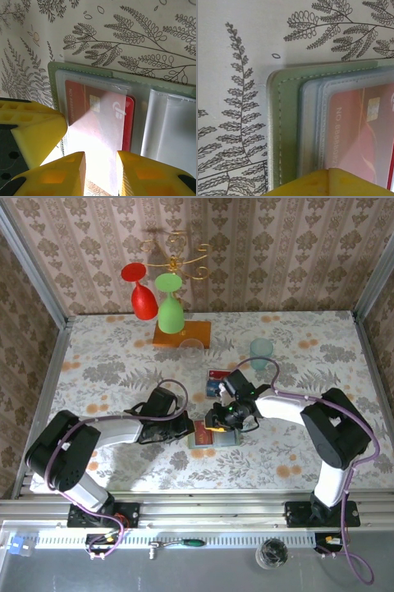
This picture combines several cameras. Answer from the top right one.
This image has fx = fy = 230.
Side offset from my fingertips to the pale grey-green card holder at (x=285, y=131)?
0.016 metres left

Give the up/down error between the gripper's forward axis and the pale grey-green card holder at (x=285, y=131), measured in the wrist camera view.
0.023 metres up

